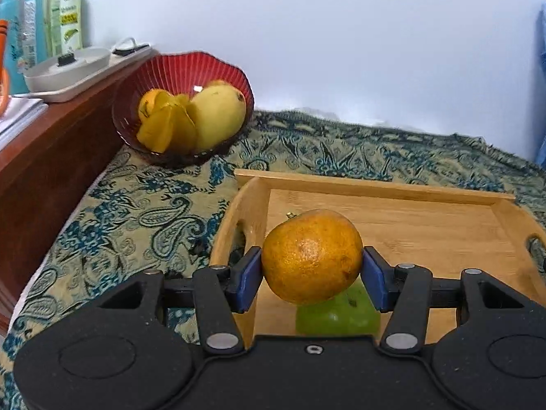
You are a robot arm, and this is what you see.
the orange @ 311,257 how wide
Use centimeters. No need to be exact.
5 cm
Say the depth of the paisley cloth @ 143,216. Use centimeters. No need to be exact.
31 cm
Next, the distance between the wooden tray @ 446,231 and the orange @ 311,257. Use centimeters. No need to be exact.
26 cm
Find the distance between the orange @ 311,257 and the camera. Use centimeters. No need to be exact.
13 cm
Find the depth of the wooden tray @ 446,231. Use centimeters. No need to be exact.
33 cm
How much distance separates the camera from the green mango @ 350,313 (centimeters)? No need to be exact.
18 cm
